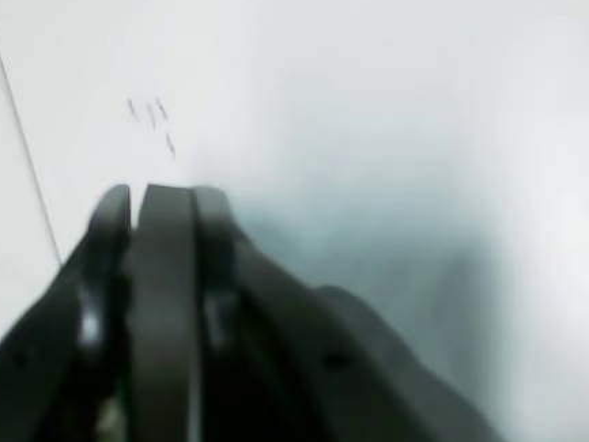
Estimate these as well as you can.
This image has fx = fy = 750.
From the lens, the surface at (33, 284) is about 7 inches away.
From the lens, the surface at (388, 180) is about 6 inches away.
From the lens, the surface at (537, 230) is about 6 inches away.
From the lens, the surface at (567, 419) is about 6 inches away.
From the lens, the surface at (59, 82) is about 7 inches away.
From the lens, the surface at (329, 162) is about 7 inches away.
